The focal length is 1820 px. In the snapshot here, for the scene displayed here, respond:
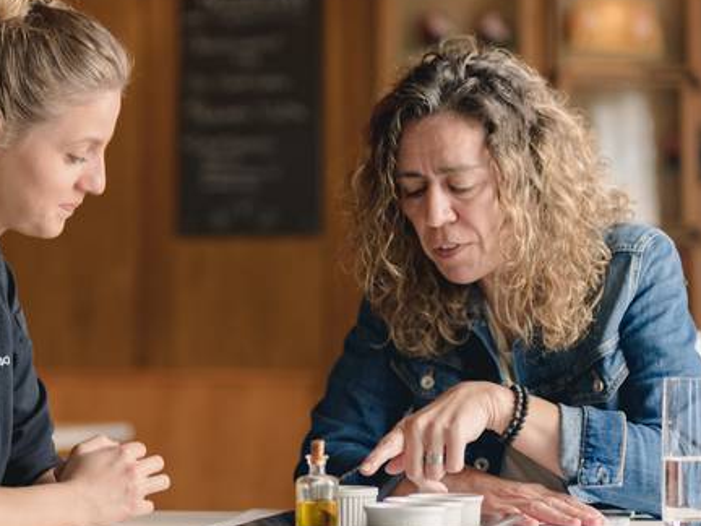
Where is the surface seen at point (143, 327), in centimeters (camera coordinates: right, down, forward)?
(-67, 21, 589)

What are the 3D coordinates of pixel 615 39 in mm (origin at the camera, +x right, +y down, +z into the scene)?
(828, -698, 5770)

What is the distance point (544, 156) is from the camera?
2543 millimetres

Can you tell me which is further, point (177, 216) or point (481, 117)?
point (177, 216)

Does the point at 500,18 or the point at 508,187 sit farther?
the point at 500,18

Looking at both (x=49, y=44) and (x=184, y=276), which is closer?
(x=49, y=44)

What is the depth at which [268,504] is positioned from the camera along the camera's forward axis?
19.0 feet

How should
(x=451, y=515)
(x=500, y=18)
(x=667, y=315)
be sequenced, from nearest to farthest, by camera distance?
(x=451, y=515) → (x=667, y=315) → (x=500, y=18)

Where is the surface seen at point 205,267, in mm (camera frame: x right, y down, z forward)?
(-470, 13, 5877)

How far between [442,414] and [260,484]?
11.9 ft

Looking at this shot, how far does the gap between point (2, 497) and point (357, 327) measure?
32.1 inches

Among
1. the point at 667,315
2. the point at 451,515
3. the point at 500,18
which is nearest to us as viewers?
the point at 451,515

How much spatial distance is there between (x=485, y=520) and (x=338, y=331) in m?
3.70

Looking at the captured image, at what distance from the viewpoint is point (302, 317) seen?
5843 millimetres

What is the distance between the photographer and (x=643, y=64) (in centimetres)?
578

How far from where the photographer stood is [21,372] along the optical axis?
7.61 ft

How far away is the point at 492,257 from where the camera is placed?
2.49 m

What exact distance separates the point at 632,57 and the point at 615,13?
0.15m

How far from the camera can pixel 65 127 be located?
216cm

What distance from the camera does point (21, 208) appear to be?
2.16 metres

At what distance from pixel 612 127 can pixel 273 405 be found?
1387 mm

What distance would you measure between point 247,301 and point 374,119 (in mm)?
3284

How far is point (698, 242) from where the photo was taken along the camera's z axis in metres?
5.75
